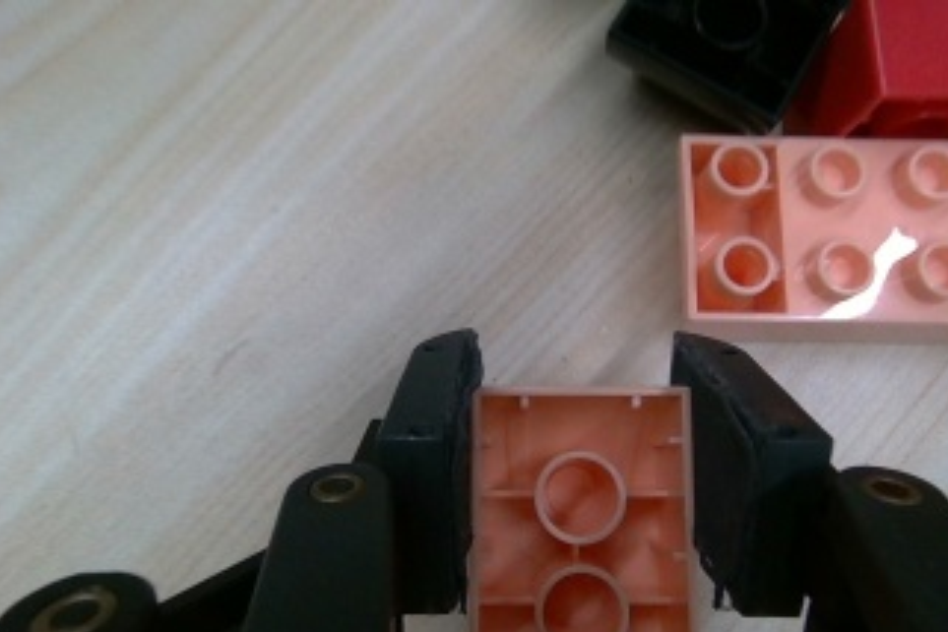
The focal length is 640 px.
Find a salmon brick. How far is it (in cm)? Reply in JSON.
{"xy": [875, 234], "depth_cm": 10.6}
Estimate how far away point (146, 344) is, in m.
0.12
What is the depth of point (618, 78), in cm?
13.1
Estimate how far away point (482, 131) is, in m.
0.13
